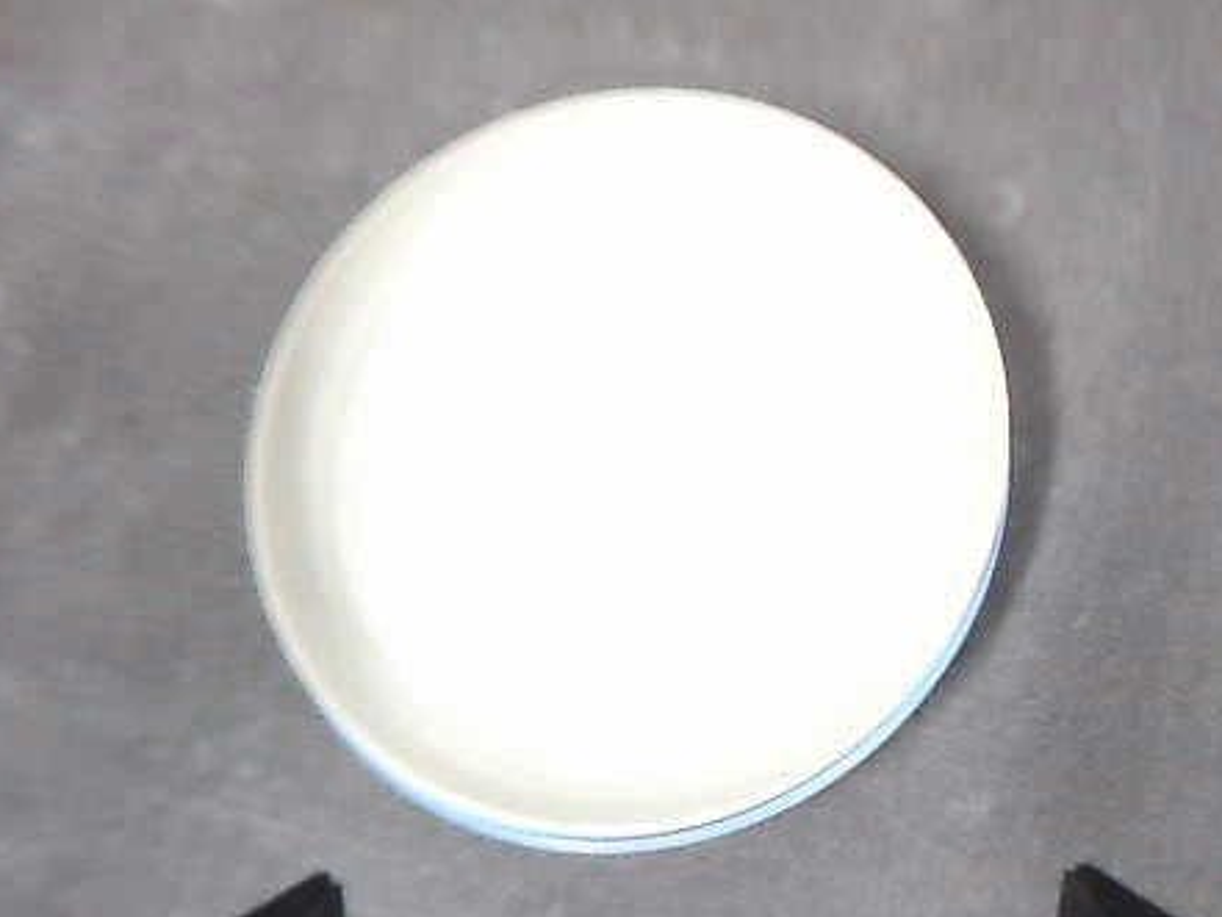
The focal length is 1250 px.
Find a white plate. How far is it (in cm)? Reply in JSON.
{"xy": [627, 450], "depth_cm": 35.7}
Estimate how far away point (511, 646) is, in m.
0.35
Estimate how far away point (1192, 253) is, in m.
0.35
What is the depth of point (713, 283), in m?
0.37
